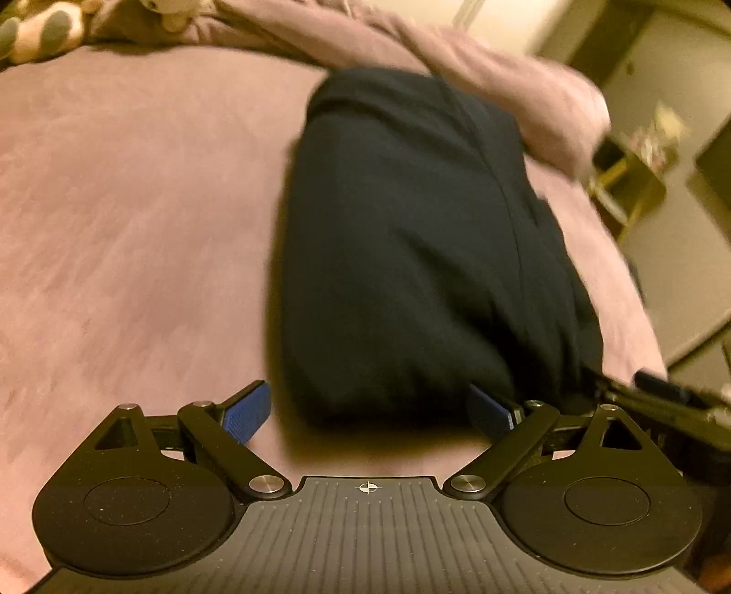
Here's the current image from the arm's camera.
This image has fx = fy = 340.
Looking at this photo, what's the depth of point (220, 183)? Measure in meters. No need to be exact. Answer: It's about 0.29 meters away.
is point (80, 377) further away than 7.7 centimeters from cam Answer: yes
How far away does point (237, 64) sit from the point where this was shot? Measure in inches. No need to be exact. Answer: Around 19 inches.
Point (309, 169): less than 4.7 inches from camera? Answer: no
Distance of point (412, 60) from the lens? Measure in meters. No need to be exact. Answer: That's 0.59 meters.
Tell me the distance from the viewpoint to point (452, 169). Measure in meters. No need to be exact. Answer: It's 0.22 meters away.
